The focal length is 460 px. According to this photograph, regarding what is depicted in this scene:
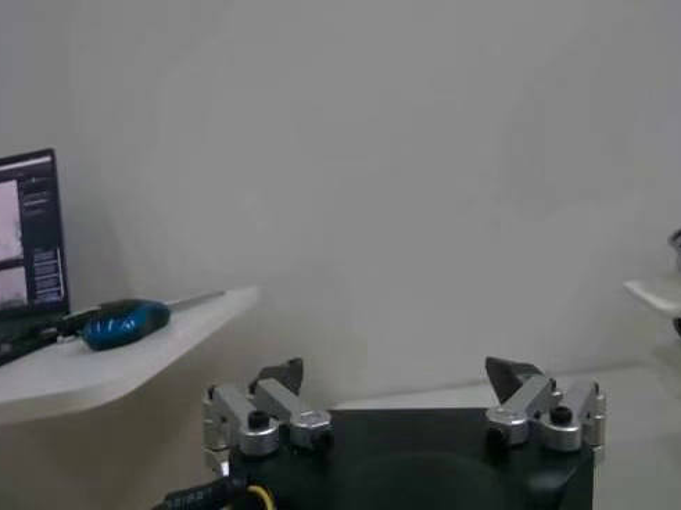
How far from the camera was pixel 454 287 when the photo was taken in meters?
0.65

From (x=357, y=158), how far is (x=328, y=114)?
0.250ft

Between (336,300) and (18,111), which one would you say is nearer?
(336,300)

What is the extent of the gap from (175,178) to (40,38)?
306 mm

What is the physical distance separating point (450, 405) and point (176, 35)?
0.67 meters

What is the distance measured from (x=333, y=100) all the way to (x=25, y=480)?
86.0cm

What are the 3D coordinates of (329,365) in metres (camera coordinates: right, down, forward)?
(-0.016, 0.172, 0.713)

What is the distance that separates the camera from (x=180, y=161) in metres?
0.72

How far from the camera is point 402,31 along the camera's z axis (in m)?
0.62

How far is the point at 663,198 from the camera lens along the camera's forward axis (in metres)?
0.57

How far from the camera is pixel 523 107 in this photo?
60.1 cm

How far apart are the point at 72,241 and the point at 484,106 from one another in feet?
2.23

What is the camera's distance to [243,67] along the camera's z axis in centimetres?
67.9

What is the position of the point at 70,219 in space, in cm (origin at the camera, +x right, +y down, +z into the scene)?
(-43.8, -5.7, 76.8)

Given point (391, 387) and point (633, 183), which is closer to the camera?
point (633, 183)

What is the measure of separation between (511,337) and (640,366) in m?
0.18

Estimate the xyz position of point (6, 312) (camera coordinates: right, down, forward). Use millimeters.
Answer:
(-467, 81, 666)

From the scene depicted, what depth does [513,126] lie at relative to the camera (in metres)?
0.61

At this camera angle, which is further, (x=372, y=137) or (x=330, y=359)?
(x=330, y=359)

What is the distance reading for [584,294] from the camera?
61.6cm

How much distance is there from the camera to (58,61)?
2.430ft
